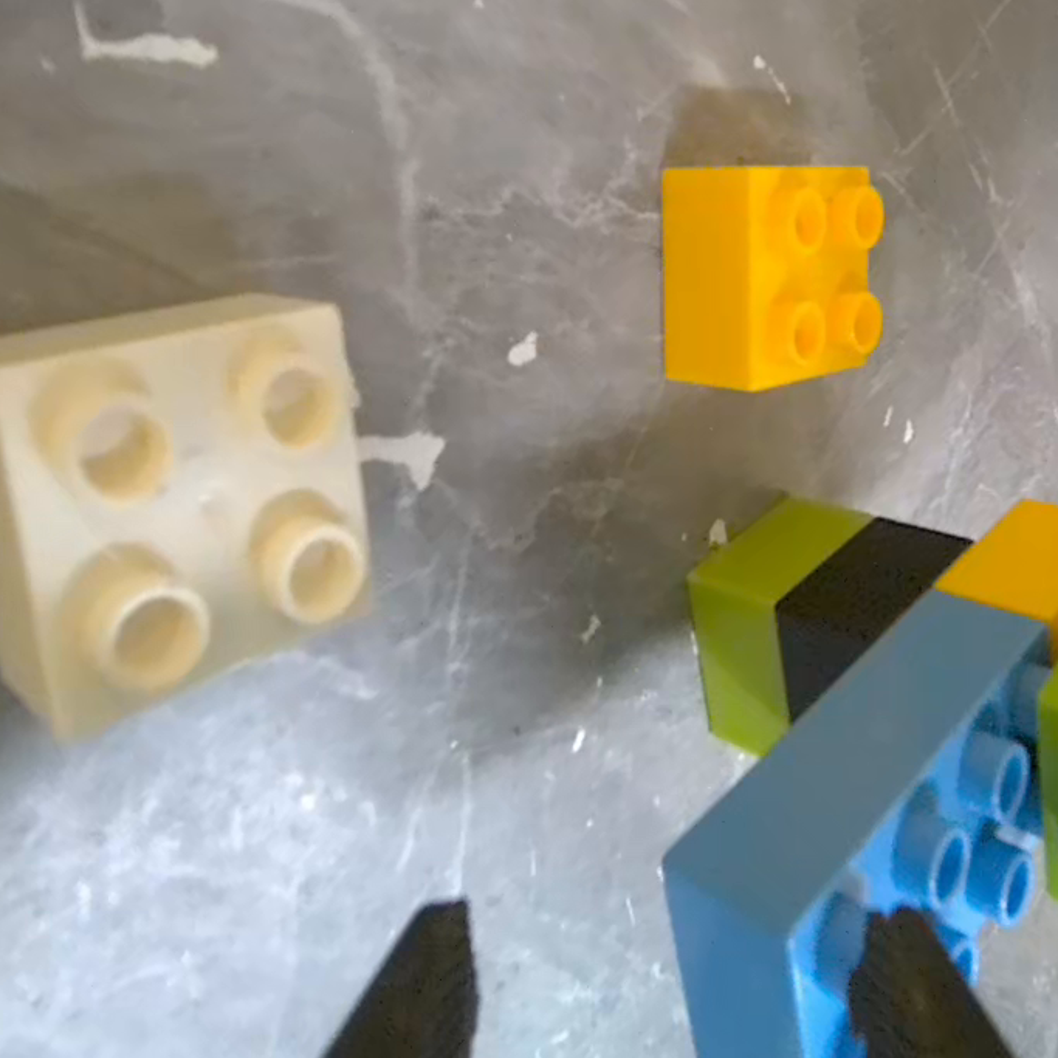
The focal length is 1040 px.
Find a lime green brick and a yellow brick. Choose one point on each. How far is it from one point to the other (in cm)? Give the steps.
Lime green brick: at (793, 538), depth ≈ 18.3 cm
Yellow brick: at (773, 312), depth ≈ 15.6 cm
Offset in the image plane ≈ 3.6 cm
Depth offset = 18.3 - 15.6 = 2.7 cm
Straight-line distance = √(offset in the image plane² + depth offset²) = √(3.6² + 2.7²) = 4.5 cm
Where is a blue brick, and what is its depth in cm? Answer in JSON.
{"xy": [886, 809], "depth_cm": 12.2}
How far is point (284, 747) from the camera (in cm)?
12.6
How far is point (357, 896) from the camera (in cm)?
13.6
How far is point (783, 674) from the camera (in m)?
0.17
